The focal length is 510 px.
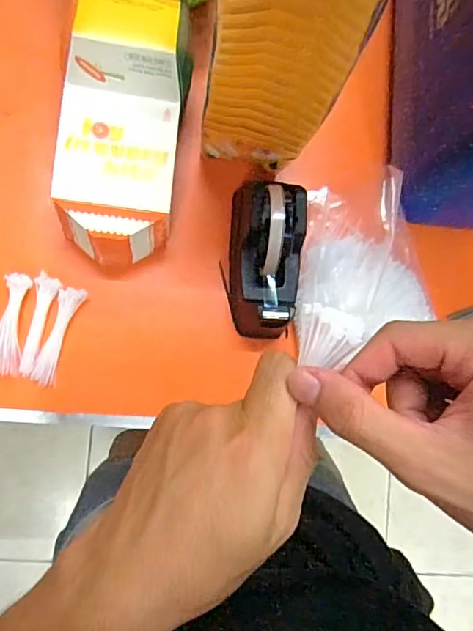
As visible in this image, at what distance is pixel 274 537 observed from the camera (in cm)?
21.1

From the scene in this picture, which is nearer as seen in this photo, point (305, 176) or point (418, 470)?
point (418, 470)

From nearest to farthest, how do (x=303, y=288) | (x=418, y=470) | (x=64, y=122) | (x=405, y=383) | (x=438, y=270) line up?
1. (x=418, y=470)
2. (x=405, y=383)
3. (x=64, y=122)
4. (x=303, y=288)
5. (x=438, y=270)

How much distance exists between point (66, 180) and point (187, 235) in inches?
5.36

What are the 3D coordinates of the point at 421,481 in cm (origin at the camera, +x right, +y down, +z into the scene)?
(6.8, 6.1, 18.8)

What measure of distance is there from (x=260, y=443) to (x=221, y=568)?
5.3 centimetres

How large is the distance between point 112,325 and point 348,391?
0.39 m

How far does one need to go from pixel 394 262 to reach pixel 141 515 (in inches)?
16.94

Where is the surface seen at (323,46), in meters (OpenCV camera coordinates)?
(0.055, -0.173, 0.339)

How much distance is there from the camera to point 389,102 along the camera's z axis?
591 millimetres

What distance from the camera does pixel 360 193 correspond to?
58.1 centimetres

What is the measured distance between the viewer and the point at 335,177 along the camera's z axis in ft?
1.91

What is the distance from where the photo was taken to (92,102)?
1.532ft

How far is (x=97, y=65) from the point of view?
0.46m

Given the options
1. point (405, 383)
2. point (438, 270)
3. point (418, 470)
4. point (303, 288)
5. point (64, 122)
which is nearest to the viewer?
point (418, 470)

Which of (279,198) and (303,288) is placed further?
(303,288)

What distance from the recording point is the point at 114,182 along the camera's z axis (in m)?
0.47

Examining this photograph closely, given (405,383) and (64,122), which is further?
(64,122)

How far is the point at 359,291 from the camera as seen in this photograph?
1.732 ft

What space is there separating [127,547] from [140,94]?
405mm

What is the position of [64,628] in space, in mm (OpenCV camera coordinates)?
(-75, 136, 210)

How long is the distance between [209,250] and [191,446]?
0.36 meters

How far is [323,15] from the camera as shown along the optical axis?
31.5cm
